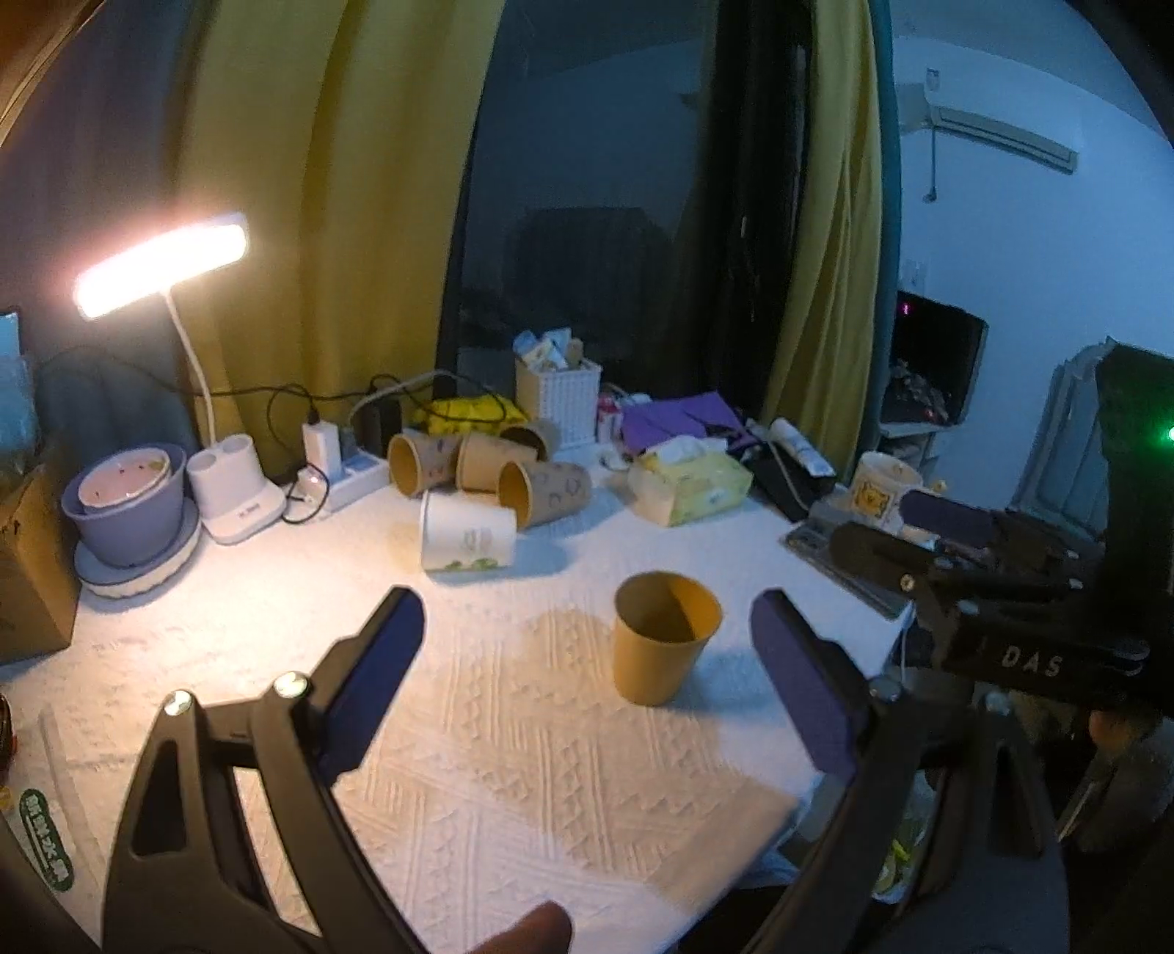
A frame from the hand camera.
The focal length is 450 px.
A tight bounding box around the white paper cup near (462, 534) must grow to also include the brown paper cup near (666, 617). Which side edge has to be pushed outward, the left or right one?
right
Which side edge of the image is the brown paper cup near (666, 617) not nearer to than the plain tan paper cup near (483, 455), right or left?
left
